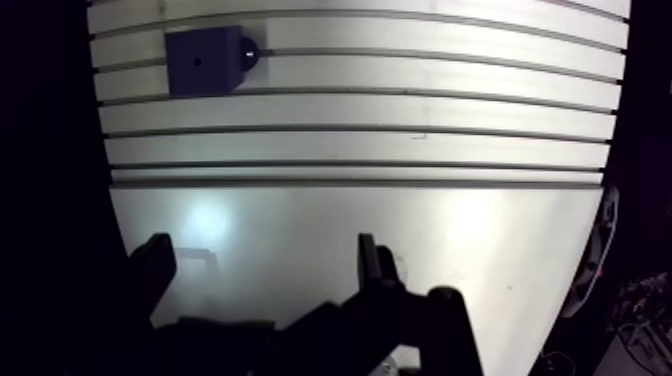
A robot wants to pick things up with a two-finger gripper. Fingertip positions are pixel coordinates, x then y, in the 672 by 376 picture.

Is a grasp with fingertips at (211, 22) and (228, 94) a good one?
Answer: Yes

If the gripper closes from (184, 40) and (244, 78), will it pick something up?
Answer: No

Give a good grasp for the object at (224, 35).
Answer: [[211, 22], [216, 95]]

